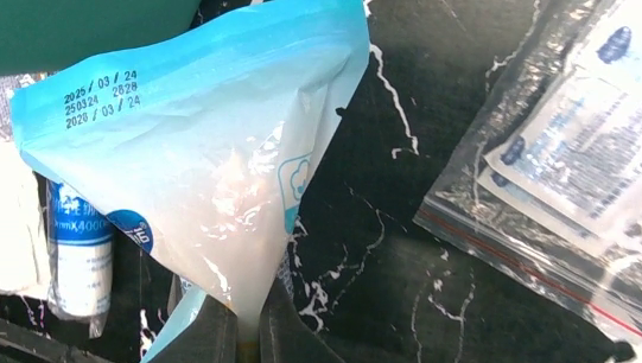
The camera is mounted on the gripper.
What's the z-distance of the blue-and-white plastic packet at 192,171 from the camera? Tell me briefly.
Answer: That's 11.2 centimetres.
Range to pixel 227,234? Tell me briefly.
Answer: About 11.0 centimetres.
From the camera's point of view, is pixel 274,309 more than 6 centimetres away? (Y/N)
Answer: Y
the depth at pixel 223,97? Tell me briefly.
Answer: 11.5 centimetres.
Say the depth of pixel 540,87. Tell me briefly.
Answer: Depth: 18.6 centimetres.
